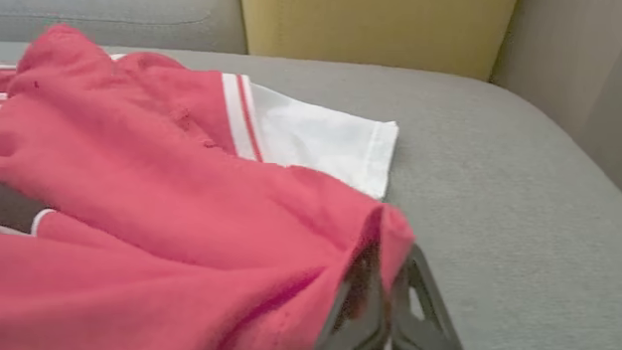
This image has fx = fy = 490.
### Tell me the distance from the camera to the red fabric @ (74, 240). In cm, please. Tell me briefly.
About 16.4 cm from the camera.

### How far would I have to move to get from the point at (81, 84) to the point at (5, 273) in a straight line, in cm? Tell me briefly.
Estimated: 12.2 cm.

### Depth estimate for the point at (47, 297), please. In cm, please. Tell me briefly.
14.2 cm, roughly.

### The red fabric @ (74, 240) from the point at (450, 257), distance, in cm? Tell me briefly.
Somewhere around 18.7 cm.

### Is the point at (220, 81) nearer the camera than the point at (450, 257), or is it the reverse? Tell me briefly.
That would be the point at (450, 257).

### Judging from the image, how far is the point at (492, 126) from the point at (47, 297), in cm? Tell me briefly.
Approximately 36.1 cm.

